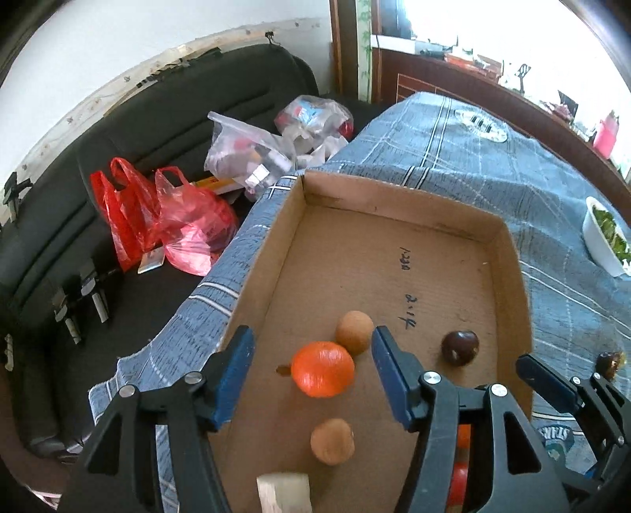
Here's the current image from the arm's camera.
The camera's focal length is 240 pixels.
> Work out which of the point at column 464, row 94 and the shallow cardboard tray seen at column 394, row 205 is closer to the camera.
shallow cardboard tray seen at column 394, row 205
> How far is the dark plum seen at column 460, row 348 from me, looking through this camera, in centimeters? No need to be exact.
13
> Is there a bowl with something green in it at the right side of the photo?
Yes, there is.
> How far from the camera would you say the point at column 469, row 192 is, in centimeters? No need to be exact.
23
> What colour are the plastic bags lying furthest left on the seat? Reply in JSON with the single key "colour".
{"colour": "red"}
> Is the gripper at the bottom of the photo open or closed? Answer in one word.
Open
